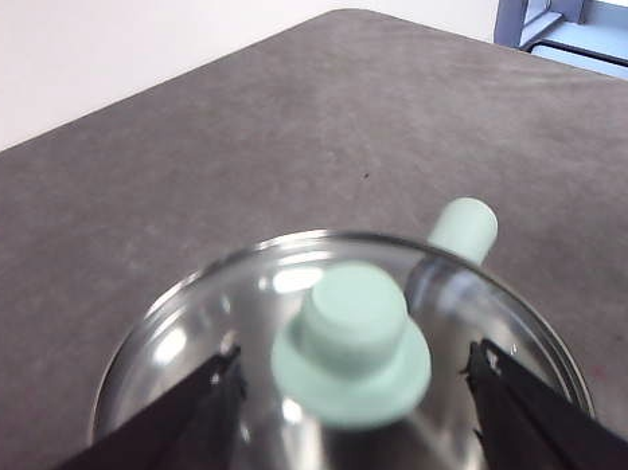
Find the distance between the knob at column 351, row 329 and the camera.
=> 17.1cm.
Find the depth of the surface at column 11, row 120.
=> 58.2cm.
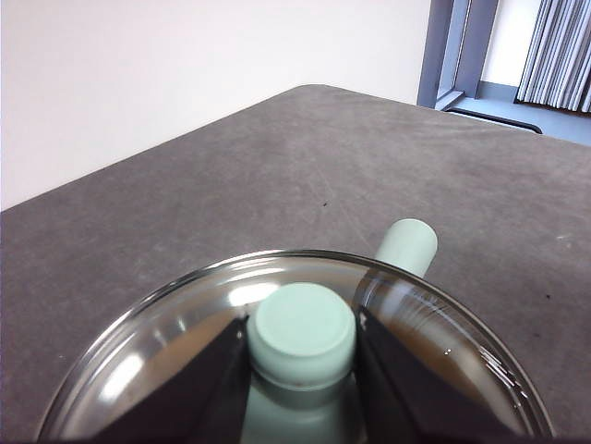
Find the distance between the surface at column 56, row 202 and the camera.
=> 49.6cm.
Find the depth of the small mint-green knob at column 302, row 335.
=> 10.9cm.
